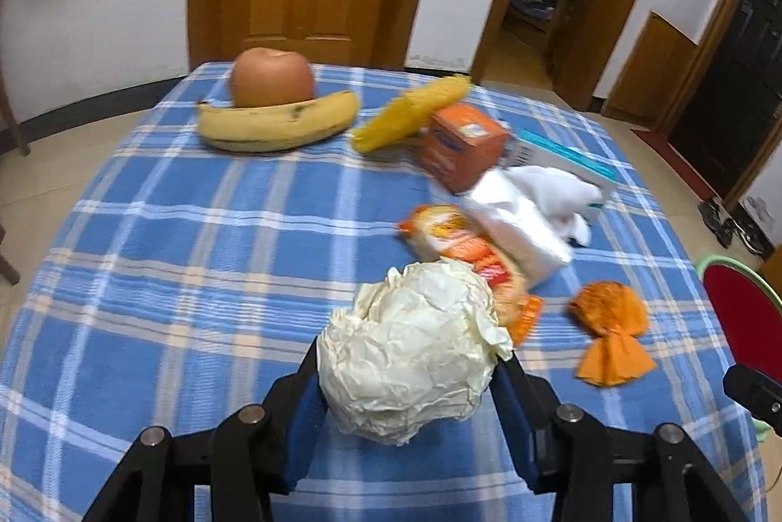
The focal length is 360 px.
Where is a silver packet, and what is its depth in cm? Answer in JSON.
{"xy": [495, 203], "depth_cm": 19.3}
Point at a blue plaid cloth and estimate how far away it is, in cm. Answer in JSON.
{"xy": [195, 271], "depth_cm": 17.4}
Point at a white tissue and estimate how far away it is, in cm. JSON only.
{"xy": [414, 352], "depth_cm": 9.1}
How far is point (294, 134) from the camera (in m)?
0.240
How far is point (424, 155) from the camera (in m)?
0.264
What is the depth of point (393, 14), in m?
1.340
